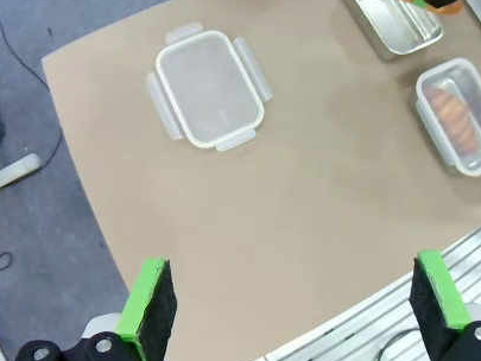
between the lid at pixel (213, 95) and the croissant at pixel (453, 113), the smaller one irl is the croissant.
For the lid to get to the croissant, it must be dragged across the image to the right.
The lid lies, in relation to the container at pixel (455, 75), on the left side of it in the image.
